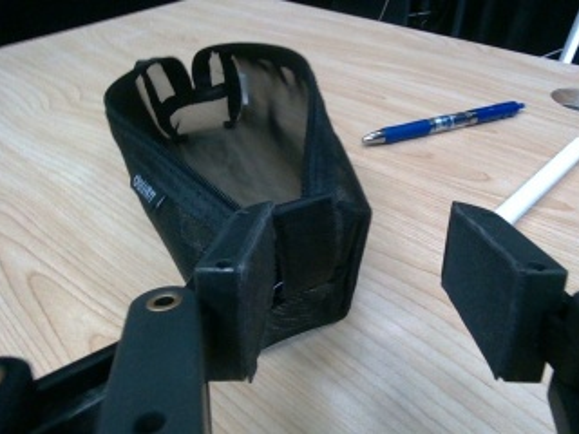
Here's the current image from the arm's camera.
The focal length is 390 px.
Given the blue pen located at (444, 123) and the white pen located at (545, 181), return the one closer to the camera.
white pen
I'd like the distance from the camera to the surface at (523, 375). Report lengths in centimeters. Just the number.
7.2
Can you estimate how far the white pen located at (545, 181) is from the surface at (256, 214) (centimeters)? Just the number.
21.5
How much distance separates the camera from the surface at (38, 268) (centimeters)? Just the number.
21.4
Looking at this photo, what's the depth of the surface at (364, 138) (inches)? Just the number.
11.0
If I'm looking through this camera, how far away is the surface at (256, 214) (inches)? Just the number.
3.6
